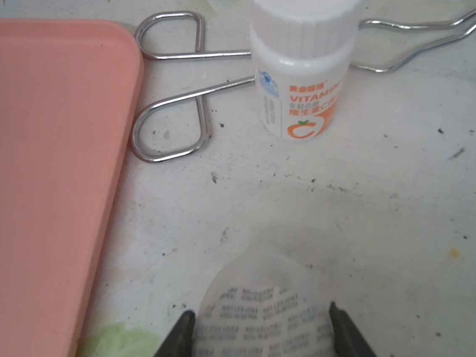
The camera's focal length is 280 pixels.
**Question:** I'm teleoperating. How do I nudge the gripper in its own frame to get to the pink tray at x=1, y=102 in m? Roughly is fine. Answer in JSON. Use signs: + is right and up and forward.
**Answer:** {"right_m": -0.17, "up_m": 0.04, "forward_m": 0.12}

